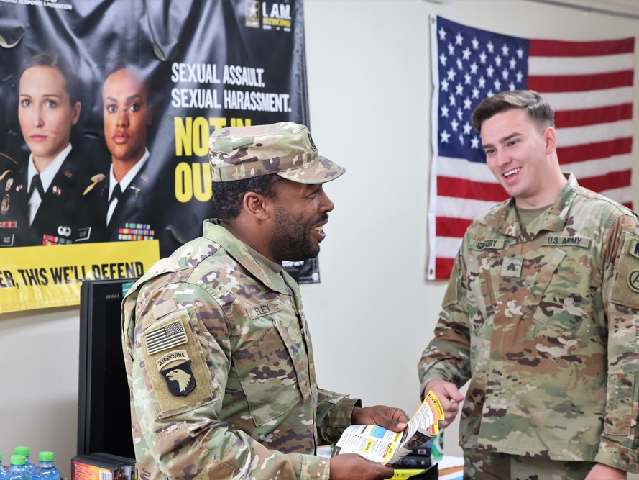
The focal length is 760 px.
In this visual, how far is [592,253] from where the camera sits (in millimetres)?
2439

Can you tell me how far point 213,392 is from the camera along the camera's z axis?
1611mm

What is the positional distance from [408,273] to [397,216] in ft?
1.00

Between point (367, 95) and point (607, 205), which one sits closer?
point (607, 205)

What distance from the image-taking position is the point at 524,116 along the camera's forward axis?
103 inches

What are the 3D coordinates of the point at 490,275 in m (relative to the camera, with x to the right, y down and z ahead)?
(0.60, 0.13, 2.66)

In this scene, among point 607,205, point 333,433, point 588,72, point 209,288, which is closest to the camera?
point 209,288

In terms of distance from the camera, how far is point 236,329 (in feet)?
5.67

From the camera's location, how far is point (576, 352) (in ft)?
8.05

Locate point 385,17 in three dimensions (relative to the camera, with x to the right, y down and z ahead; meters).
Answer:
(0.33, -1.12, 3.81)

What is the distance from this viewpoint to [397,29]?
385 centimetres

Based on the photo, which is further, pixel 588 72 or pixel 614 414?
pixel 588 72

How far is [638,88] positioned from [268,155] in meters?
3.84

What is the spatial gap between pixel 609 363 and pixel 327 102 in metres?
1.85

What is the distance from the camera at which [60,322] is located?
2.86 m

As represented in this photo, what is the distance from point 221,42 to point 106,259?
1.05 m

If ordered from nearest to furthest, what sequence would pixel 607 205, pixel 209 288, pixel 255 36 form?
pixel 209 288, pixel 607 205, pixel 255 36

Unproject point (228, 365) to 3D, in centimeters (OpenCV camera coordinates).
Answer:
(-20, 28, 170)

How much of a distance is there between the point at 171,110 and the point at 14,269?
34.9 inches

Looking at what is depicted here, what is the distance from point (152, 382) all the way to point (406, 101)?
265 cm

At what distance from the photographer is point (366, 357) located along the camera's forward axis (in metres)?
3.79

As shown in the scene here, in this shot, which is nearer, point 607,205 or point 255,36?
point 607,205

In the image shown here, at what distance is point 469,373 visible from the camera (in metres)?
2.84
